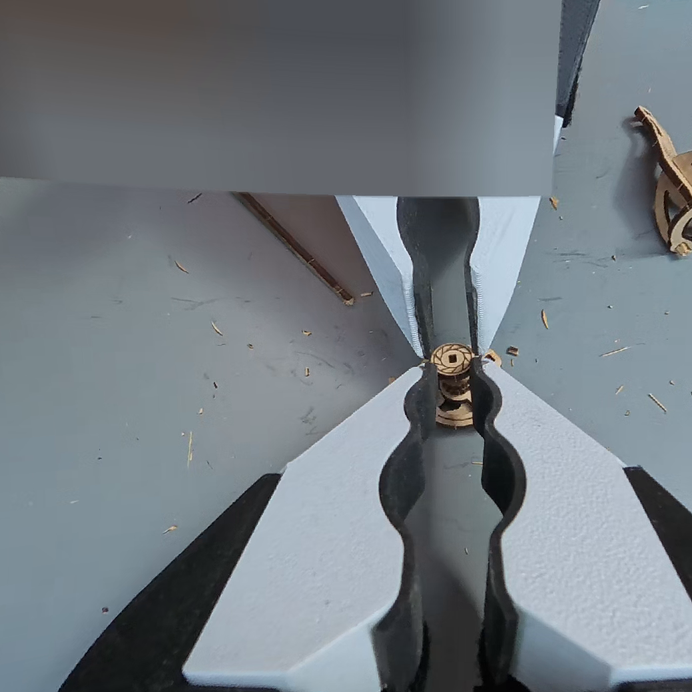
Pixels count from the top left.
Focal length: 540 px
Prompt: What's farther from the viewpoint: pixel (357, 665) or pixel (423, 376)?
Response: Pixel (423, 376).

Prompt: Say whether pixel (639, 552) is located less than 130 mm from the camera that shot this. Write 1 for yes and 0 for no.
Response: 1

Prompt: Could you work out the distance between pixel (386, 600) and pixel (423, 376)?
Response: 62 mm.

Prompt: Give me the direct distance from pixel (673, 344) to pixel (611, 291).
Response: 29 mm.

